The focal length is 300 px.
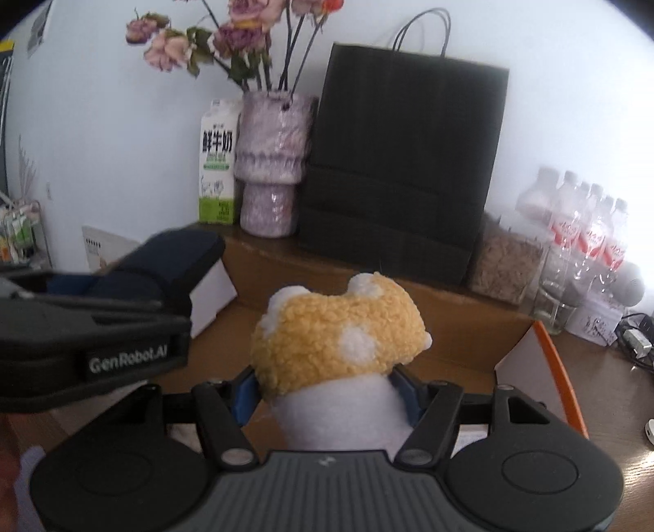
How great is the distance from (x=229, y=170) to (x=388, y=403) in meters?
0.502

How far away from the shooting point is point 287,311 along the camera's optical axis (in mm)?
121

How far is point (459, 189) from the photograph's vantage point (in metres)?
0.359

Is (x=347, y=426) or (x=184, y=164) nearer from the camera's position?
(x=347, y=426)

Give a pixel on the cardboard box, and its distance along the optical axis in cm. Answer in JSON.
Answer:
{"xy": [458, 323], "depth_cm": 25.8}

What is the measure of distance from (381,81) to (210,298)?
35.8cm

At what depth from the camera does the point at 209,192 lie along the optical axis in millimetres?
510

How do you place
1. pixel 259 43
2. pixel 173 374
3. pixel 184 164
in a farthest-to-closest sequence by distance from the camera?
pixel 184 164 > pixel 259 43 > pixel 173 374

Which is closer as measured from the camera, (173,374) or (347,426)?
(347,426)

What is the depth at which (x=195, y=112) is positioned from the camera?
0.547m

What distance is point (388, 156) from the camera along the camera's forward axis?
0.380 m

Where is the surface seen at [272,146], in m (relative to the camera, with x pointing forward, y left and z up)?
(0.413, 0.084, 0.224)

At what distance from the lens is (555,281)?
14.39 inches

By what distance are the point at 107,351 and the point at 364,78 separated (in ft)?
1.432

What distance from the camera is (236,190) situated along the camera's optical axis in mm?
512

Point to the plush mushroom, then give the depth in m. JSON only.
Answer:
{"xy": [339, 336], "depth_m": 0.117}

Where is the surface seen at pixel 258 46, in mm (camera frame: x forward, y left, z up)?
(300, 94, 337)

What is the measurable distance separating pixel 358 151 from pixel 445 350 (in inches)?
11.37

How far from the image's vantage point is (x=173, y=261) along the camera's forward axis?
0.550ft
